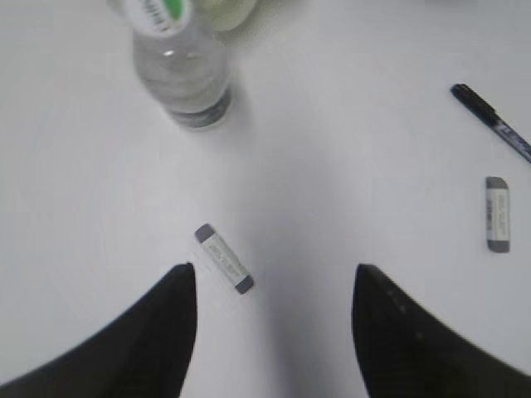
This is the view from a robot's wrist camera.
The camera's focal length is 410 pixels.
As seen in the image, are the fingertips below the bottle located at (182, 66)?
Yes.
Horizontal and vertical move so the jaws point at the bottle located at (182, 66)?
Lining the jaws up with the bottle located at (182, 66) requires a translation of 4.9 centimetres to the left and 5.2 centimetres up.
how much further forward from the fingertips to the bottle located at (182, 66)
Measured along the approach axis, the fingertips are short of the bottle located at (182, 66) by 13.3 centimetres.
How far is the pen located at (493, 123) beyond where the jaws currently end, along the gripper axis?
Projected onto the approach axis, the distance from the fingertips to the pen located at (493, 123) comes to 25.8 centimetres.
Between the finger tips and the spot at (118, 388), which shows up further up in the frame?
In the frame, the finger tips appear further up.
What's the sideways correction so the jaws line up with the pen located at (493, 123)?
Measured sideways from the fingers, the position of the pen located at (493, 123) is 19.6 centimetres to the right.
